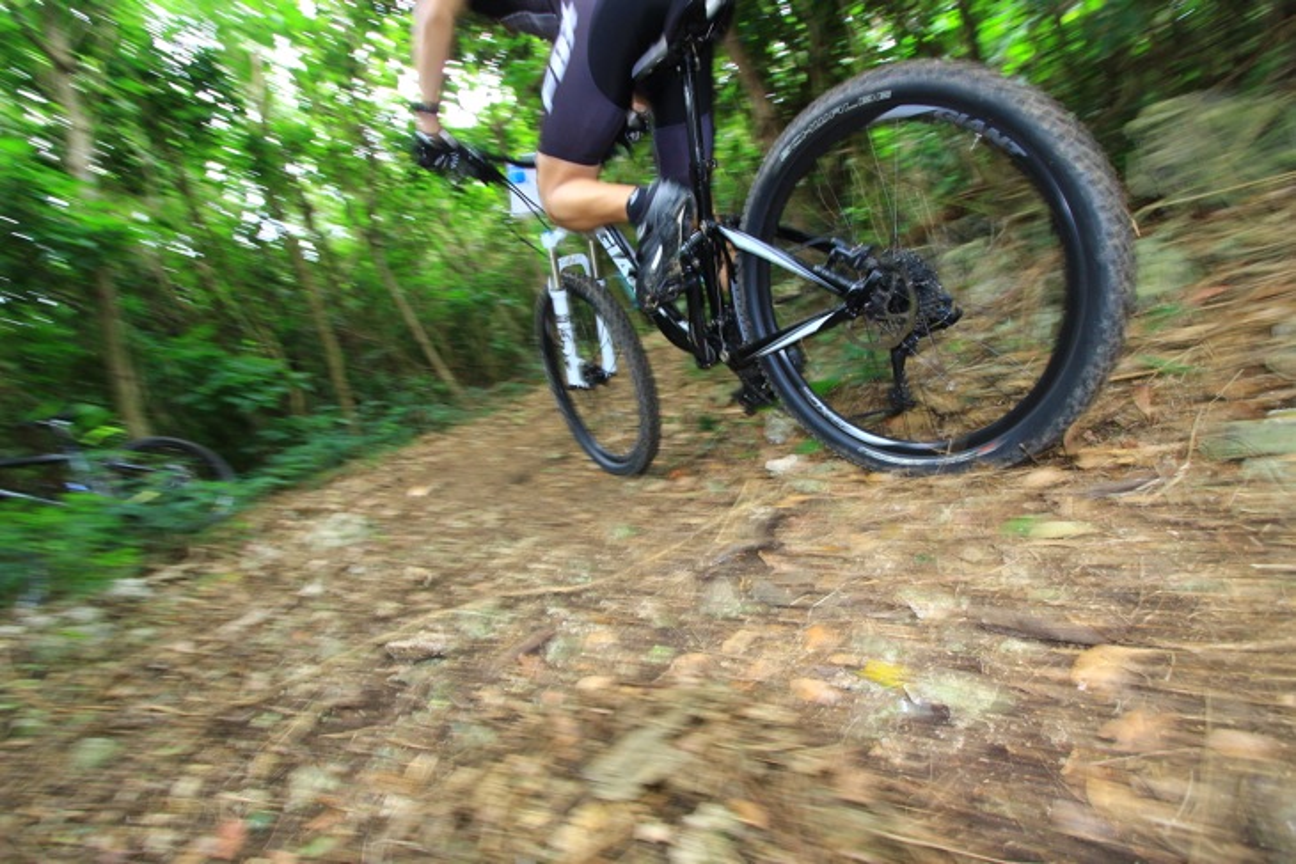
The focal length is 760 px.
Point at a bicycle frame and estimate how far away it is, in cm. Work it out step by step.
Pixel: (702, 272)
Endpoints: (553, 229), (844, 322)
Span in the image = sqrt((844 - 553)^2 + (322 - 229)^2) = 305 px
True span: about 85.9 cm
Depth = focal length * true span / span in the image = 760 * 85.9 / 305 = 214.0 cm
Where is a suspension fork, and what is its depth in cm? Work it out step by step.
Pixel: (565, 311)
Endpoints: (558, 229), (590, 385)
Span in the image = sqrt((590 - 558)^2 + (385 - 229)^2) = 159 px
True span: about 56.2 cm
Depth = focal length * true span / span in the image = 760 * 56.2 / 159 = 268.6 cm
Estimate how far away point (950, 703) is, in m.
1.184
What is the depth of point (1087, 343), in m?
1.570
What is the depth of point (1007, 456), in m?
1.705
